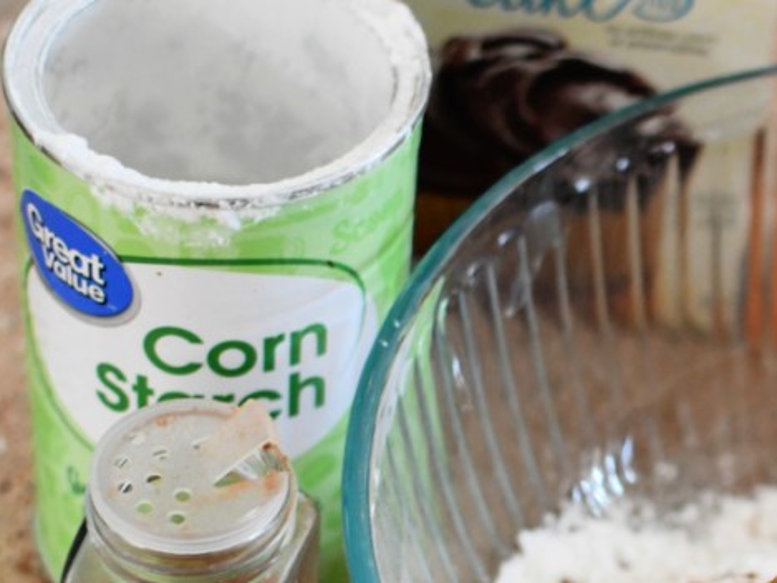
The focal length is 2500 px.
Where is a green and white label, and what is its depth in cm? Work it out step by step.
Position in the image: (204, 323)
Edges: (28, 353), (401, 285)
Apparent span = √((401 − 28)² + (353 − 285)²) = 379 px
Physical span ≈ 7.6 cm
Depth = focal length × physical span / apparent span = 2500 × 7.6 / 379 = 50.1 cm
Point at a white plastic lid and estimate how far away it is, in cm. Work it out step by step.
Position in the image: (191, 476)
Edges: (90, 484), (290, 469)
Apparent span = √((290 − 90)² + (484 − 469)²) = 201 px
Physical span ≈ 3.9 cm
Depth = focal length × physical span / apparent span = 2500 × 3.9 / 201 = 48.5 cm
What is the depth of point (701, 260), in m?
0.646
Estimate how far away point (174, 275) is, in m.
0.488
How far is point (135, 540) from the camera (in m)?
0.468
